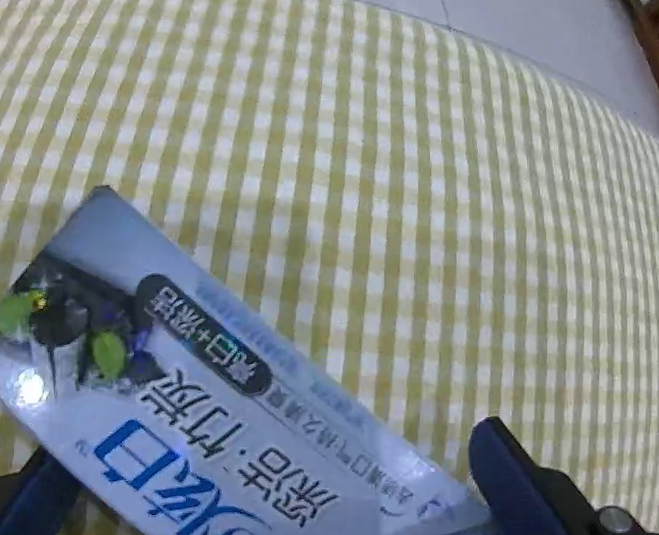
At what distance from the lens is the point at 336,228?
13.2 cm

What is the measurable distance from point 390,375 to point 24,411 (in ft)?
0.298

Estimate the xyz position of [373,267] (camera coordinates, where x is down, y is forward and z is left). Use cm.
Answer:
(0.0, 13.1, -1.2)

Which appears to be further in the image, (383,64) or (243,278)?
(383,64)

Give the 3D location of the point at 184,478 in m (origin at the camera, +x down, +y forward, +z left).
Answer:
(0.038, 0.076, 0.026)

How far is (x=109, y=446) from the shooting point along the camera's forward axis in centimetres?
7.3

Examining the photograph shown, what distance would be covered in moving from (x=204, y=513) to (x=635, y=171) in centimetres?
22.4

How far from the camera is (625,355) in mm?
154

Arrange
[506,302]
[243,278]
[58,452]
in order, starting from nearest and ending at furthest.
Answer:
1. [58,452]
2. [243,278]
3. [506,302]

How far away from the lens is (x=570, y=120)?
179mm

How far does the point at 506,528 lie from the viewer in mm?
84

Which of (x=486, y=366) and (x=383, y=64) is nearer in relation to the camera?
(x=486, y=366)

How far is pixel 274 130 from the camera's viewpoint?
0.135 meters

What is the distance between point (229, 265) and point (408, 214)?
0.183ft

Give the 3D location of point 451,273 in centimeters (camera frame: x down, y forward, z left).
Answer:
(0.2, 13.9, -3.7)

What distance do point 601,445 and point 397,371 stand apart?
0.089 meters

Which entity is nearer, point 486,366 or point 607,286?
point 486,366

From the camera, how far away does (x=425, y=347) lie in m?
0.130

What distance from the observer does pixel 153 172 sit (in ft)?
0.397

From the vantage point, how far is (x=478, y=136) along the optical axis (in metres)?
0.159

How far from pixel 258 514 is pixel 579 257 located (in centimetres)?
14.2

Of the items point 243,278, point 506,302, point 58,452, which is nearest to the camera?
point 58,452

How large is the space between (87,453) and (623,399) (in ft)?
0.576
